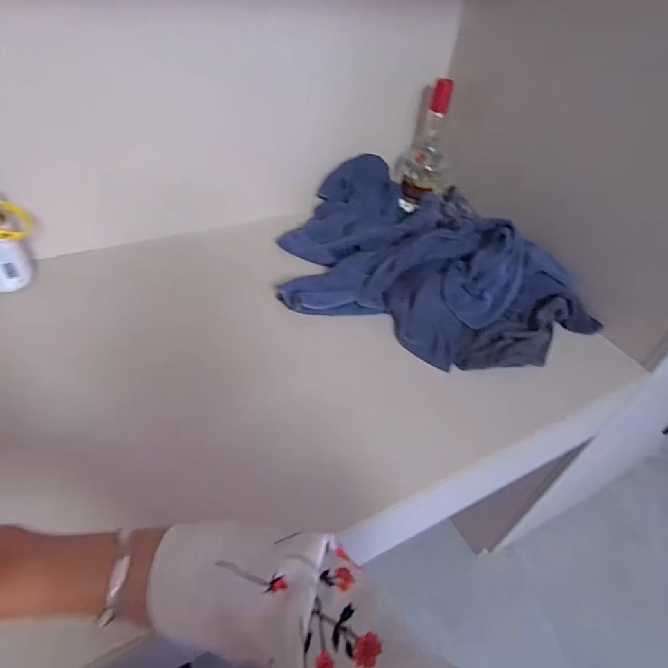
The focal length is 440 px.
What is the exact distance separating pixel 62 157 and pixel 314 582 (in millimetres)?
723

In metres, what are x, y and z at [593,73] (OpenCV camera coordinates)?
(0.401, -0.403, 0.687)

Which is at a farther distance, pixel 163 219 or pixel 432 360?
pixel 163 219

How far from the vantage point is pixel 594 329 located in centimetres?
69.1

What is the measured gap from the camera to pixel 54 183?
0.70 meters

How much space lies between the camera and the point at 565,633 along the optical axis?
1.21 meters

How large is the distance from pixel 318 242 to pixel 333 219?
0.06 m

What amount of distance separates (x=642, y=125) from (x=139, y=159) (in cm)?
78.4

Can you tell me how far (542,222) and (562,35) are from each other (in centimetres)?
29.1

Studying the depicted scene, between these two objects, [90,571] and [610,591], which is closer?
[90,571]

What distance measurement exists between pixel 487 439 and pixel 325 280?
32.2 cm

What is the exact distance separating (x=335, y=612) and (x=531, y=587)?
3.778ft

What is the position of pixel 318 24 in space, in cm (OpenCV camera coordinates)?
(-2.5, -52.1, 74.7)

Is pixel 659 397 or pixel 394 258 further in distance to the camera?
pixel 659 397

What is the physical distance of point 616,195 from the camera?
2.238 feet

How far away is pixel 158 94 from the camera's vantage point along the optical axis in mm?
732

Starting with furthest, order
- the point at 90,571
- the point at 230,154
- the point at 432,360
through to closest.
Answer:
the point at 230,154
the point at 432,360
the point at 90,571

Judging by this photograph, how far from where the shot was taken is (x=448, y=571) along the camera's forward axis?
1152 millimetres

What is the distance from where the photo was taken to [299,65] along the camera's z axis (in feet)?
2.54

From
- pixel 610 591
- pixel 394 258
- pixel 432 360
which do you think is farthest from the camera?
pixel 610 591

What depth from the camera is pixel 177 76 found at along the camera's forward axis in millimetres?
733

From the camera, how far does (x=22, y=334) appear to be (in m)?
0.62

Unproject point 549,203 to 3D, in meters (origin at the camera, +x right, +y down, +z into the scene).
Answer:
(0.385, -0.234, 0.793)
